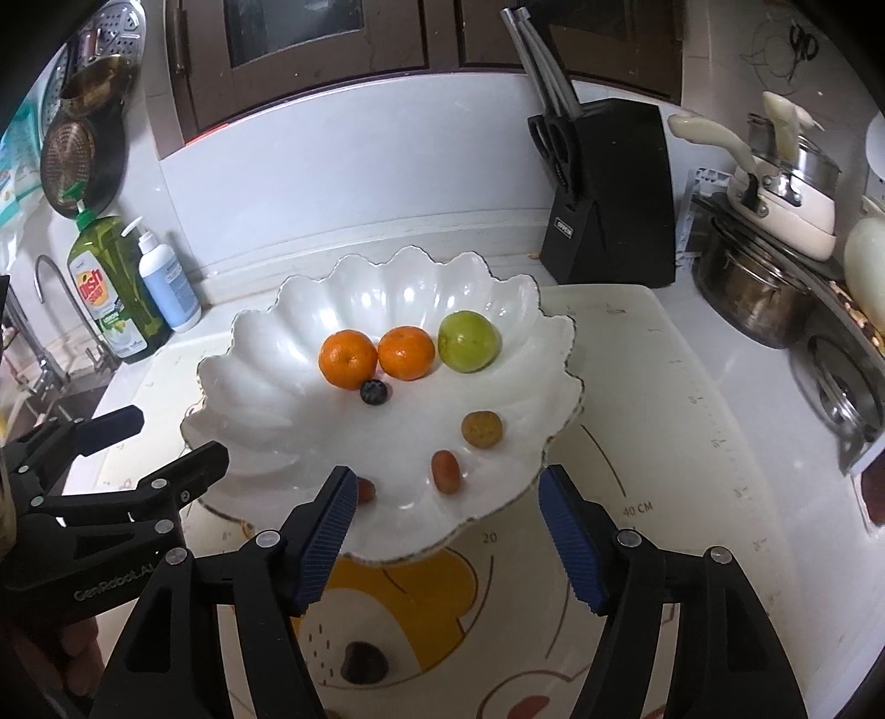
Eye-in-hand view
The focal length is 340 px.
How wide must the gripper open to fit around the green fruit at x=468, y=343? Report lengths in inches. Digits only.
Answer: 1.9
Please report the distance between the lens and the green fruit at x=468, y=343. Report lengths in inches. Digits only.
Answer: 10.0
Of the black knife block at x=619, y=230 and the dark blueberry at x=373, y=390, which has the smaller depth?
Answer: dark blueberry
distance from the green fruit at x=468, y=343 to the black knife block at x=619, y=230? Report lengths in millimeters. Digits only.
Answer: 221
